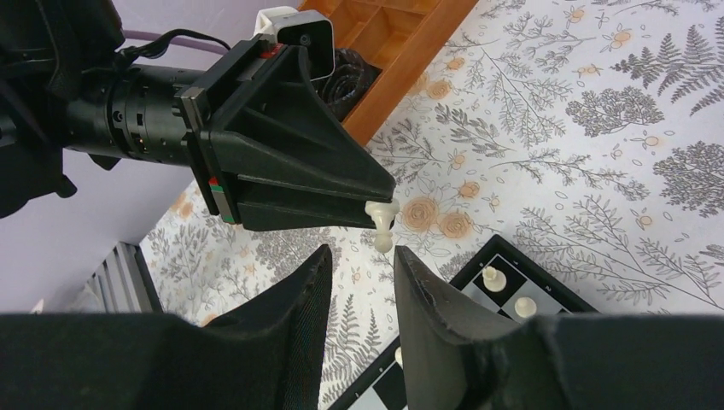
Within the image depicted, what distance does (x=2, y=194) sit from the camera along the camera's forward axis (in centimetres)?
19.3

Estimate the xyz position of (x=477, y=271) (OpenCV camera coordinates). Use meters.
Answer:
(0.096, 0.053, 0.316)

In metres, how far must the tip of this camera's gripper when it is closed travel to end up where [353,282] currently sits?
0.248

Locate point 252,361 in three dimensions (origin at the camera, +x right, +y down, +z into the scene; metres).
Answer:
(-0.015, 0.020, 0.048)

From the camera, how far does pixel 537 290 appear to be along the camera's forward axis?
28.8 cm

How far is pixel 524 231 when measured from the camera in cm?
32.7

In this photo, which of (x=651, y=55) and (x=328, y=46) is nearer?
(x=328, y=46)

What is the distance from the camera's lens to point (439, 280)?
10.3 centimetres

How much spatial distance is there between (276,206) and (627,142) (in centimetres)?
30.6

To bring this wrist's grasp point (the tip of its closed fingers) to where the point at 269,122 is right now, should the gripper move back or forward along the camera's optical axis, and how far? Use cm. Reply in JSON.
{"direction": "forward", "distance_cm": 2.5}

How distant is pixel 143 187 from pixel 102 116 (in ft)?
1.621

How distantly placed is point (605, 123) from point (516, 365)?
1.207 feet

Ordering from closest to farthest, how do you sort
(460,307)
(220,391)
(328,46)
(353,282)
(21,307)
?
(220,391) < (460,307) < (328,46) < (353,282) < (21,307)

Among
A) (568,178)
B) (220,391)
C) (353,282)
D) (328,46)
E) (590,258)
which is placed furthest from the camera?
(353,282)

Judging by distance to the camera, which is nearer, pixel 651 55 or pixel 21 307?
pixel 651 55

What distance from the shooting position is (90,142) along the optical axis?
207mm

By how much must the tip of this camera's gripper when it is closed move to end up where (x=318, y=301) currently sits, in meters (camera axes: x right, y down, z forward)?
(-0.012, 0.006, -0.050)

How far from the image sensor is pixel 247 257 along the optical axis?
0.481 metres

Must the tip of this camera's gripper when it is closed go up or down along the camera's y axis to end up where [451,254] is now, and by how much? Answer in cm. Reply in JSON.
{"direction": "down", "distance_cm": 2.5}

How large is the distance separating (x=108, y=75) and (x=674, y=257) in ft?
1.273

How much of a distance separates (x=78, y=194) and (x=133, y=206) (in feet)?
0.263

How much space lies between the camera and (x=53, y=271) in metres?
0.615

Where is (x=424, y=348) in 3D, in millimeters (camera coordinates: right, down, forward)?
(11, 27, 70)

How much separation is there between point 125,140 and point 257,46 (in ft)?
0.299

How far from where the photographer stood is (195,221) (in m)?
0.567

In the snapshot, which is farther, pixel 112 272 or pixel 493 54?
pixel 112 272

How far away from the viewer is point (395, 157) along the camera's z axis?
0.430 metres
